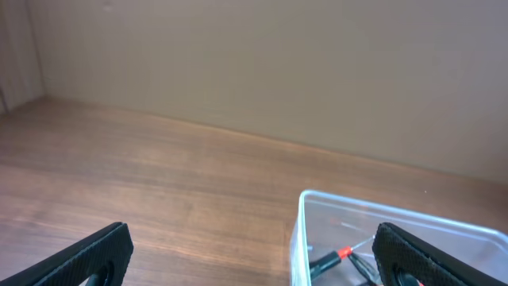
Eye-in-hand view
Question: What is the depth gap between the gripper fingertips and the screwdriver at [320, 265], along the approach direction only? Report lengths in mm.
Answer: 172 mm

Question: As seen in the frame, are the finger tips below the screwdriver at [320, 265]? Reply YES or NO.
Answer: NO

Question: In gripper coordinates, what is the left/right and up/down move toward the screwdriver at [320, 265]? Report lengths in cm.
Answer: 9.1 cm right and 23.3 cm down

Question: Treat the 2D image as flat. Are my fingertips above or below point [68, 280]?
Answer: above

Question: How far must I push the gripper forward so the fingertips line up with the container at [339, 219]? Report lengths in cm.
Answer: 22.4 cm

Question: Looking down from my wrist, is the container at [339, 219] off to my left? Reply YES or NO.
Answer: NO

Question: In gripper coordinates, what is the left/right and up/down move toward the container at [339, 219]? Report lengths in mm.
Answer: 127 mm right and 198 mm down

